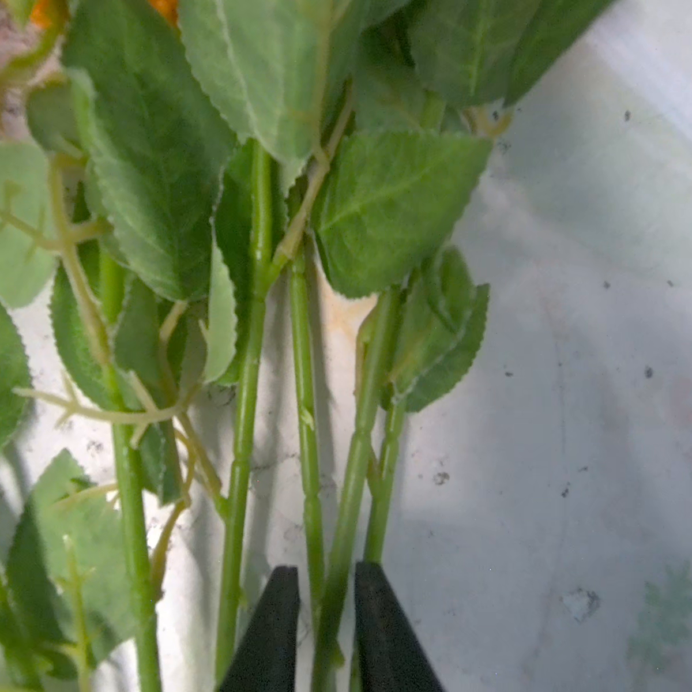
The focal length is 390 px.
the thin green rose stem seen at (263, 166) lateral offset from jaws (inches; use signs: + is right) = -0.5
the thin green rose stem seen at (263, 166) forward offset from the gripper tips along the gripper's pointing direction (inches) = 1.3
